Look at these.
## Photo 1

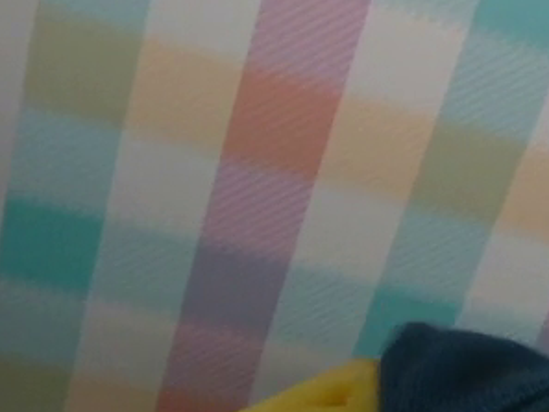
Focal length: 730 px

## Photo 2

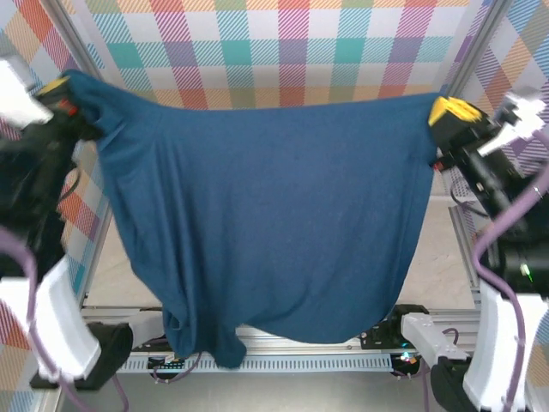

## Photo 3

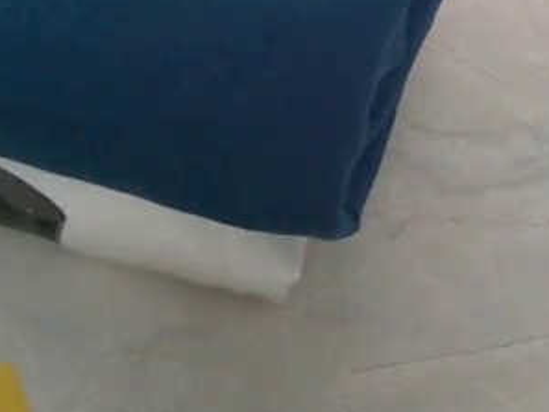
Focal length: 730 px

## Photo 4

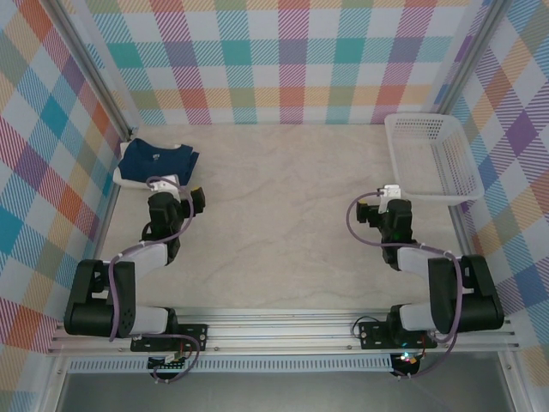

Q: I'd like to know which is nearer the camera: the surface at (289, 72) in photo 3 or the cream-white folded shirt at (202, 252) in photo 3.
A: surface at (289, 72) in photo 3
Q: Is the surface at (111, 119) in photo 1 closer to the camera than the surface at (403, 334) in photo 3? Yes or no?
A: No
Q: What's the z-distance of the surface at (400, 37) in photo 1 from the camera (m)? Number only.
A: 0.598
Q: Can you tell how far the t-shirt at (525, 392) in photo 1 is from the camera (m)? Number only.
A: 0.073
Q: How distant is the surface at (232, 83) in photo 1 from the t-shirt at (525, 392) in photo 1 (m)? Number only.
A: 0.572
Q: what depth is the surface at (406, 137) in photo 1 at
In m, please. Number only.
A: 0.637
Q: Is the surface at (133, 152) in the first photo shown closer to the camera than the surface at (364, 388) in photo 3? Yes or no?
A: No
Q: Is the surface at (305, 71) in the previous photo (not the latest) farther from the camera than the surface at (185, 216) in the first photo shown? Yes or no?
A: No
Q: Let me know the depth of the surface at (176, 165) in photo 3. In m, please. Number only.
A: 0.189
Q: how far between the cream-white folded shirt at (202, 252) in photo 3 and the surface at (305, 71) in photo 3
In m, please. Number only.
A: 0.064
